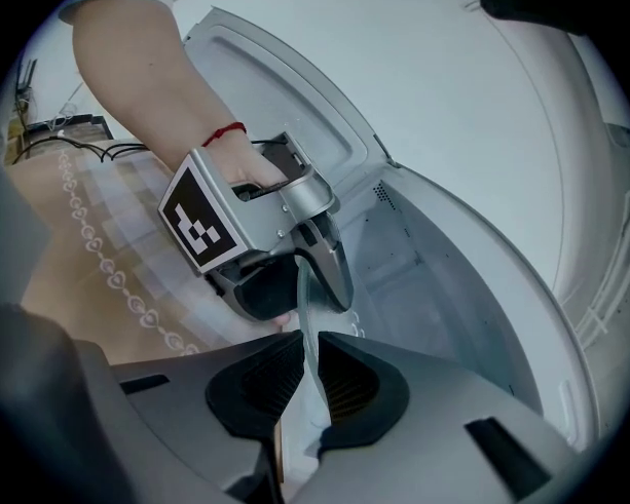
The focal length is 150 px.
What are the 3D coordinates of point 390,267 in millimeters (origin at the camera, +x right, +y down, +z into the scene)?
(182, 37, 356)

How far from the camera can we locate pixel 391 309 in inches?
13.64

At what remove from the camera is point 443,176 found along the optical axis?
0.48 meters

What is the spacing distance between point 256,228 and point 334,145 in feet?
0.54

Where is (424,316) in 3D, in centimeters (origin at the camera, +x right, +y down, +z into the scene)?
(23.6, 13.7, 28.0)

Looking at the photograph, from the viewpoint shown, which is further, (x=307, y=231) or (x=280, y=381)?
(x=307, y=231)

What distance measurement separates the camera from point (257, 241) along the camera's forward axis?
8.8 cm

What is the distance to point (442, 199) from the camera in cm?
11.4

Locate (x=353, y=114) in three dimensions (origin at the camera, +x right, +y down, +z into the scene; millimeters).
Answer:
(47, -167, 151)

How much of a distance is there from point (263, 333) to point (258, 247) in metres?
0.14

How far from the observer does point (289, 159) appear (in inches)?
5.40

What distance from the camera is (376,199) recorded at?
0.715 ft

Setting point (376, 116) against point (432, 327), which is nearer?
point (432, 327)

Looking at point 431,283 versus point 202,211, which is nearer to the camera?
point 202,211

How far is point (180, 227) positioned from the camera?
0.282ft

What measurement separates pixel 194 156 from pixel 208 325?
156mm

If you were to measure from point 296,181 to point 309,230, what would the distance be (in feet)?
0.14

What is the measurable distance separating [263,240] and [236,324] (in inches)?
5.05

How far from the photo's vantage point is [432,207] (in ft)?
0.40

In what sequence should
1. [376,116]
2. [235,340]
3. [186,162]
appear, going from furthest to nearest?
[376,116], [235,340], [186,162]

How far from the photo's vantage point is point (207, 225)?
0.264 feet

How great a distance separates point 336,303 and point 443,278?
9.82 inches

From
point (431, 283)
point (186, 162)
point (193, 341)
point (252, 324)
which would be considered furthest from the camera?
point (431, 283)
